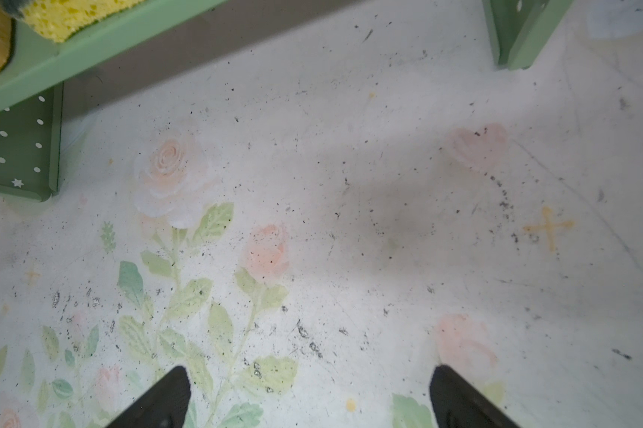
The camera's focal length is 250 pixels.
- left-right and up-down from the gripper's centerline to the sponge @ x=54, y=17: left by 11.1 cm, up by 11.9 cm
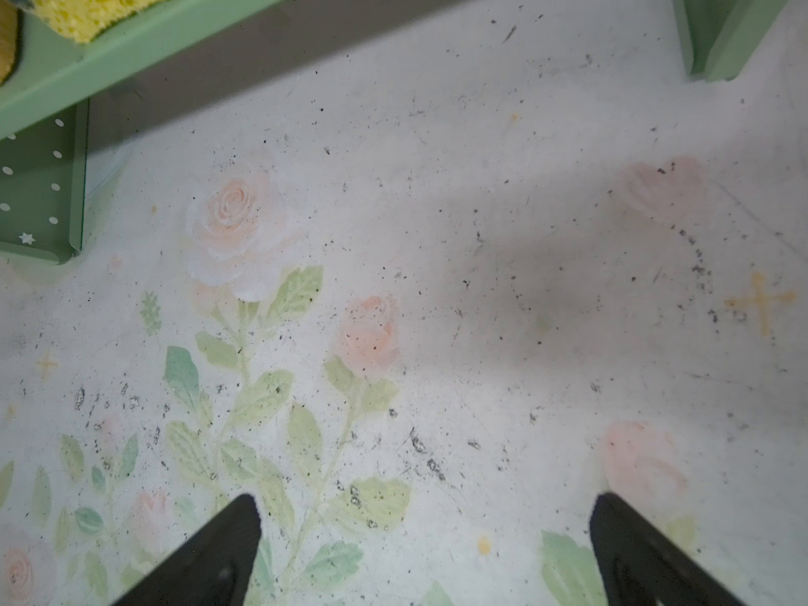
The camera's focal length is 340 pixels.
- left-right and up-down from the gripper's centerline to the sponge @ x=77, y=12: left by 11.0 cm, up by 11.9 cm
